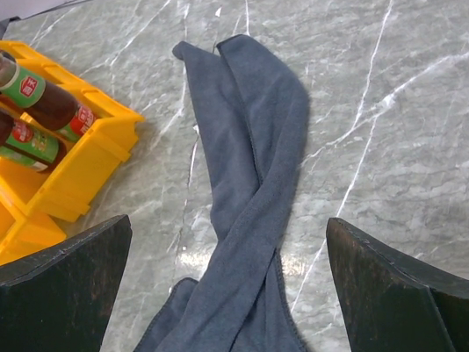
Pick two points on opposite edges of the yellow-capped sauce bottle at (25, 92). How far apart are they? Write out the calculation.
Real span ≈ 3.9 cm
Opposite edges: (17, 104), (38, 75)
Span in pixels = sqrt((38 - 17)^2 + (104 - 75)^2) = 36 px
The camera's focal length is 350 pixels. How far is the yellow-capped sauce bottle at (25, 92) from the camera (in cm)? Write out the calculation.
Depth = focal length * real span / span in pixels = 350 * 3.9 / 36 = 37.9 cm
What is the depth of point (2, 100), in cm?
47.0
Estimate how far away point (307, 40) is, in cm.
44.5
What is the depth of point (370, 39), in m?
0.415
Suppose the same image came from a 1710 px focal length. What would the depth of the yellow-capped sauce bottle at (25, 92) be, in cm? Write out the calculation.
Depth = focal length * real span / span in pixels = 1710 * 3.9 / 36 = 185.2 cm
